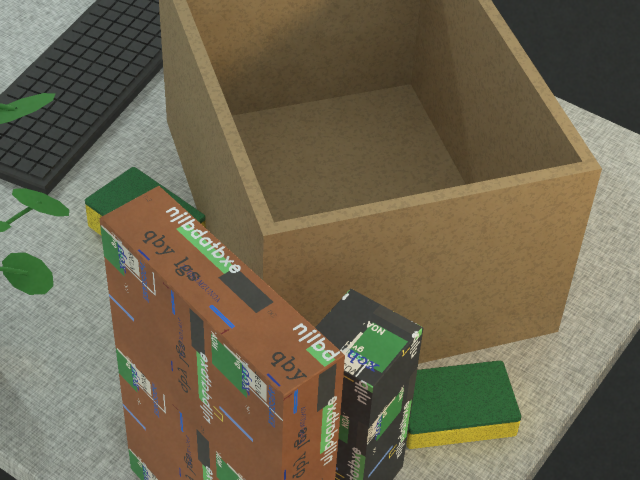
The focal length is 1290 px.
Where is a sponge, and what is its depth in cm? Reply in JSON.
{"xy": [462, 405], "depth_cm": 116.1}
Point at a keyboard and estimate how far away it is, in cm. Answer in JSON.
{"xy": [83, 88], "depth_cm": 146.1}
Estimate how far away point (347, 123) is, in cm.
145.7
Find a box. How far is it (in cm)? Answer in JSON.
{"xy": [213, 357], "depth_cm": 86.5}
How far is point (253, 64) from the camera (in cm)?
141.5
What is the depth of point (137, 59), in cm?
149.9
